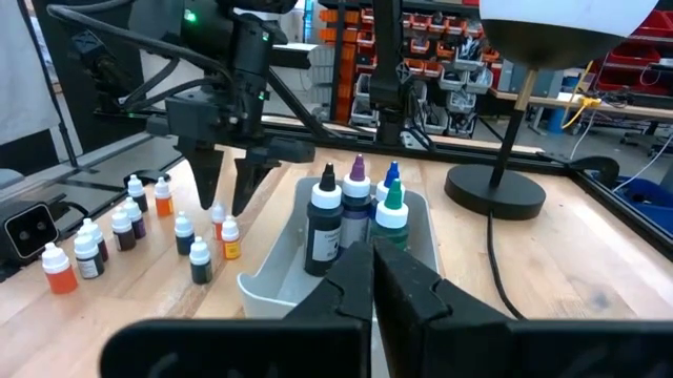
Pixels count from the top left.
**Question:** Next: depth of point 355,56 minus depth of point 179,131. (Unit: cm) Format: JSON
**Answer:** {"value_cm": 196.4}

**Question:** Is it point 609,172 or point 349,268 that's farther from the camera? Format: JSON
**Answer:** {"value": "point 609,172"}

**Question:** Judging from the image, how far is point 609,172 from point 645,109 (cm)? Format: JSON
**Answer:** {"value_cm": 192.7}

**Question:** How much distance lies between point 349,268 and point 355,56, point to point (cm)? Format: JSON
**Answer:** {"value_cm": 237.9}

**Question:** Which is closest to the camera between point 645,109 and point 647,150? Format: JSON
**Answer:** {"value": "point 645,109"}

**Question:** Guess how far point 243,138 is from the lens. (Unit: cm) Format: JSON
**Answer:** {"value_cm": 35.2}

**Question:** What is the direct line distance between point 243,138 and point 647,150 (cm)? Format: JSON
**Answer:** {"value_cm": 448.3}

